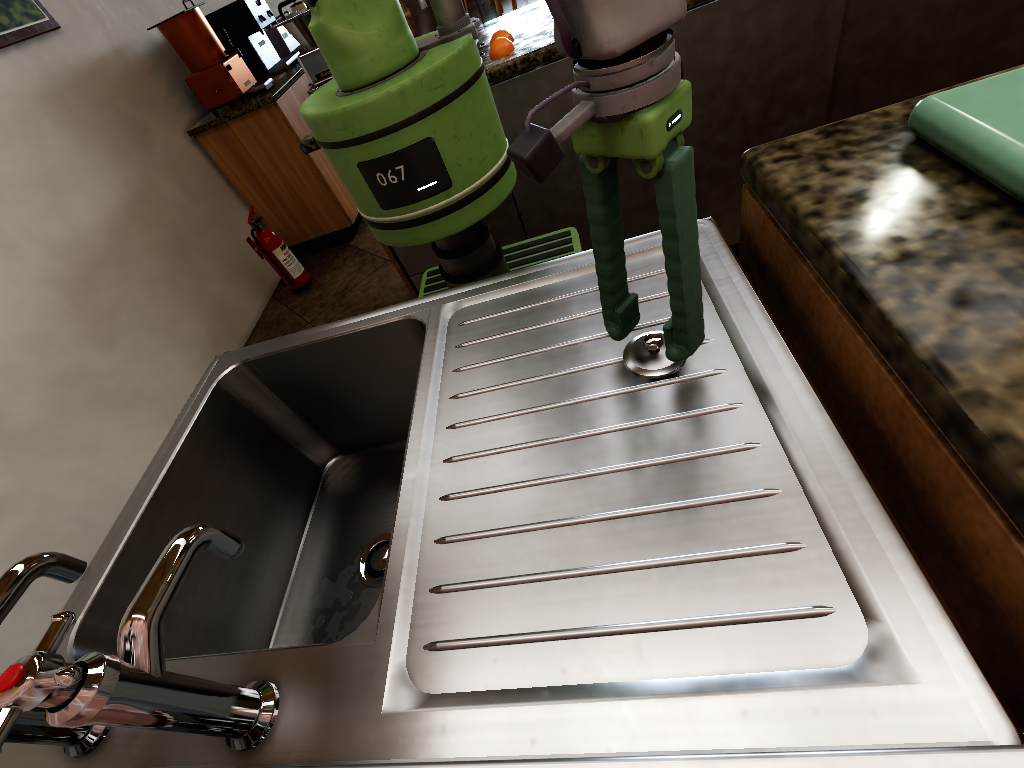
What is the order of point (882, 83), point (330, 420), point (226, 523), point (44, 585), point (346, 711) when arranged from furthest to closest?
point (44, 585) > point (882, 83) > point (330, 420) > point (226, 523) > point (346, 711)

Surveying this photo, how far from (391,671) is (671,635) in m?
0.22

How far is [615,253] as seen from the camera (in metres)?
0.42

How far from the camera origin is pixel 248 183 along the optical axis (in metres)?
2.81

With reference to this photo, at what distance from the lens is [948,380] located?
0.981 ft

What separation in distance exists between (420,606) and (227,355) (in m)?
0.61

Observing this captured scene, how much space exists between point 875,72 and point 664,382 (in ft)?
5.09

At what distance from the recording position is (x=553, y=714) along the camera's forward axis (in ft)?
1.04

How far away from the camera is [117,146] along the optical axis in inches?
85.11

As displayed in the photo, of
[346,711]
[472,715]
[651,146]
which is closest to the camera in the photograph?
[651,146]

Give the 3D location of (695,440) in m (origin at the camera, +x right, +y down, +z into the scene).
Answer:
(0.170, 0.052, 0.420)

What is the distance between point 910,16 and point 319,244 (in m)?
3.06

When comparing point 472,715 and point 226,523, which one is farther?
point 226,523

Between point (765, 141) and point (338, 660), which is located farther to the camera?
point (765, 141)

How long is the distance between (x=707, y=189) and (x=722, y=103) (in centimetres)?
26.8

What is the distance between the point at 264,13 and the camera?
9.175 feet

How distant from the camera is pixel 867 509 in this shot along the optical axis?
13.19 inches

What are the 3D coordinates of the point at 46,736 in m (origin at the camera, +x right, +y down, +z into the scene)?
(-0.390, 0.295, 0.380)

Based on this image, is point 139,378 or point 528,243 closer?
point 528,243

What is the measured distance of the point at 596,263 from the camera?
1.413ft

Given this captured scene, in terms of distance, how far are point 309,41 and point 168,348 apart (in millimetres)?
1614

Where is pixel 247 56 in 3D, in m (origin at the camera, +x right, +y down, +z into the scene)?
(-1.649, -2.042, 2.828)

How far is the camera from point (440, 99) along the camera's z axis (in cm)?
73.5
